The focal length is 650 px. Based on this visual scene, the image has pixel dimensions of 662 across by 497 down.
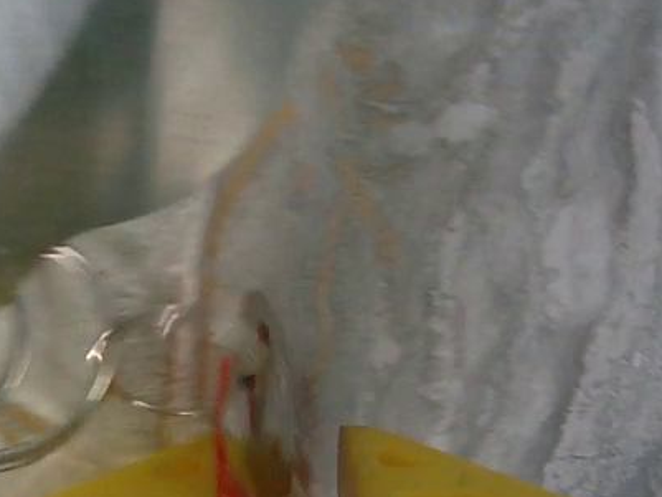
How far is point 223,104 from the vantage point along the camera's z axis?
7.4cm

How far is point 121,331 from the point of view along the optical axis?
0.259ft

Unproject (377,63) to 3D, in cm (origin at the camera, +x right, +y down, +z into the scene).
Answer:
(0.6, -2.3, 8.1)

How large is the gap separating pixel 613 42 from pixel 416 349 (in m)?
0.055

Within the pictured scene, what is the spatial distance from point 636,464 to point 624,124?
0.256ft

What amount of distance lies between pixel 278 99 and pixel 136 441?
0.049m

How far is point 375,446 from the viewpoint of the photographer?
0.279 ft

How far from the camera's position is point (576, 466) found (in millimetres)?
134

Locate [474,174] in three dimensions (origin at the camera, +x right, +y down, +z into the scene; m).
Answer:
(0.021, -0.011, 0.094)

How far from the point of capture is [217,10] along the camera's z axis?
0.070m

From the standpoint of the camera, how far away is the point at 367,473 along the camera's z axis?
0.078 meters

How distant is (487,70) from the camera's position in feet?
0.291

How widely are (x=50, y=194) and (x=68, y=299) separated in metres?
0.013

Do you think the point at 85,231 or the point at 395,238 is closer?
the point at 85,231

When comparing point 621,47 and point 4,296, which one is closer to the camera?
point 4,296

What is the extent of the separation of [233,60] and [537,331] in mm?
71

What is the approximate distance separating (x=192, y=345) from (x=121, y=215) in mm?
21

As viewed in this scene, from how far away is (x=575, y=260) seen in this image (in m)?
0.111

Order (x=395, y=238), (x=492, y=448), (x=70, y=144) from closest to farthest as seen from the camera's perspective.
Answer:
1. (x=70, y=144)
2. (x=395, y=238)
3. (x=492, y=448)

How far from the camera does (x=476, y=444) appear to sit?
11.7cm

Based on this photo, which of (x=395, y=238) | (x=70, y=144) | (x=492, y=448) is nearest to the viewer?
(x=70, y=144)

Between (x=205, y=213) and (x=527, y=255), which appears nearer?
(x=205, y=213)

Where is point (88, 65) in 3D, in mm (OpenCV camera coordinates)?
(-26, -19, 66)
